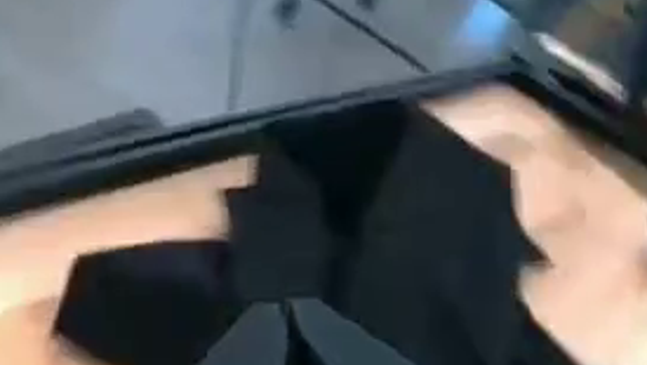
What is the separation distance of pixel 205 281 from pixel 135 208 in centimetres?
9.3

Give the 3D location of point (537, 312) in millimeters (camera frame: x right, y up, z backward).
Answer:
(121, -75, -459)

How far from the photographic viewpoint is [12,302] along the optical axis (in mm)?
326

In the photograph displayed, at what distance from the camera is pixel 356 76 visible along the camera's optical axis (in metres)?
2.83

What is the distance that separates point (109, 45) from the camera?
7.992 ft

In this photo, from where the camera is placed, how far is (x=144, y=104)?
2209 mm

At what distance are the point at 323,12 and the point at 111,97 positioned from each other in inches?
50.69

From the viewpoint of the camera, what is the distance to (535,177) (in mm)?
598

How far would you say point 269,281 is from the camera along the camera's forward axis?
0.35 meters

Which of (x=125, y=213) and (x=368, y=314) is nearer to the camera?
(x=368, y=314)

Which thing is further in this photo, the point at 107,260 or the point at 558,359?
the point at 558,359

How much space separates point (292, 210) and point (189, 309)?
100mm

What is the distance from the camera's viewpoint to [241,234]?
1.245 feet

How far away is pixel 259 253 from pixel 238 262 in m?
0.01

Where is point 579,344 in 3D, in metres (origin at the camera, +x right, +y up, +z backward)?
(0.140, -0.091, -0.445)

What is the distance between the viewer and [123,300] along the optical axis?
1.054 ft

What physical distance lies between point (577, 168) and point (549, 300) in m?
0.19

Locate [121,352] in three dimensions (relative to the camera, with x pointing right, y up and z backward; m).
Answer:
(-0.087, -0.073, -0.316)

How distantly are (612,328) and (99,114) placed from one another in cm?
183.2

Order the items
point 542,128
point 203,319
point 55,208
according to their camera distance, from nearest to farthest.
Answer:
point 203,319 → point 55,208 → point 542,128

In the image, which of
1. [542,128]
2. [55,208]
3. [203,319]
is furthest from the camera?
[542,128]

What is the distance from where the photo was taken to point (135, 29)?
8.479ft

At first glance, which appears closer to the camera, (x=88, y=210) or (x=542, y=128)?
(x=88, y=210)
